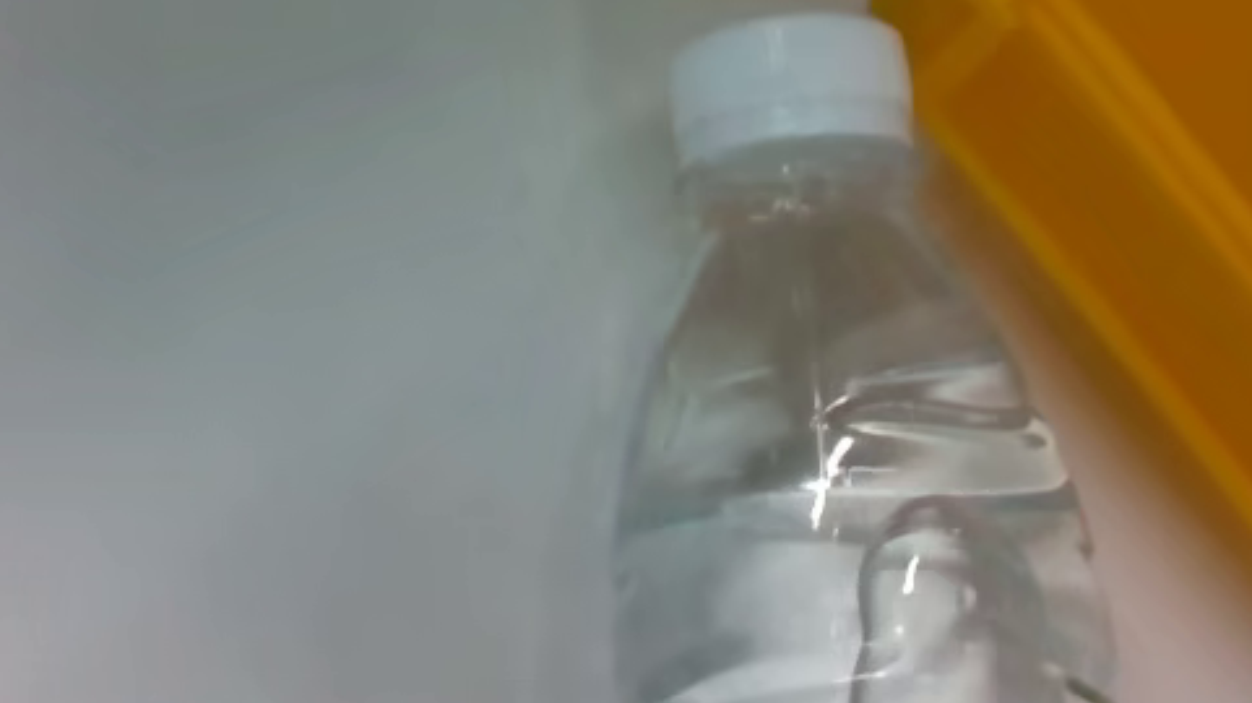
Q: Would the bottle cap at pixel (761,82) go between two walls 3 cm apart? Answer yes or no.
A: Yes.
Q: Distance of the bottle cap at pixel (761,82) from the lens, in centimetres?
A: 20.1 cm.
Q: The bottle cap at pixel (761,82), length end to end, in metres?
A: 0.030 m.
